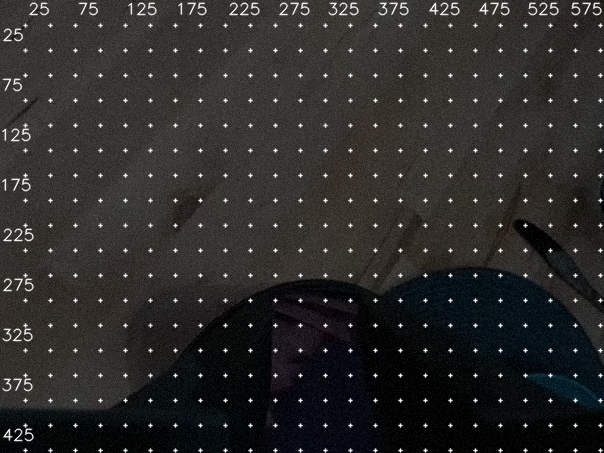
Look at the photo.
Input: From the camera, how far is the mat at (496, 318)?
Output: The estimated depth of the mat at (496, 318) from the camera is 0.368 meters.
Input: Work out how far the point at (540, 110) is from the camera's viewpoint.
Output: Looking through the camera, the point at (540, 110) is about 0.407 meters away.
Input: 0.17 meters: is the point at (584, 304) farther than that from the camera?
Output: Yep
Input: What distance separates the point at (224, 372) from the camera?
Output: Looking through the camera, the point at (224, 372) is about 0.066 meters away.
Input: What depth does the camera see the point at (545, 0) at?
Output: The range from the camera to the point at (545, 0) is 0.417 meters.
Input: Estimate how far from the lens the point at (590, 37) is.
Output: In camera coordinates, the point at (590, 37) has a depth of 0.445 meters.
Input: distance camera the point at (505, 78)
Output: Seen from the camera, the point at (505, 78) lies at a depth of 0.389 meters.
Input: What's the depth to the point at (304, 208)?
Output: The depth of the point at (304, 208) is 0.297 meters.
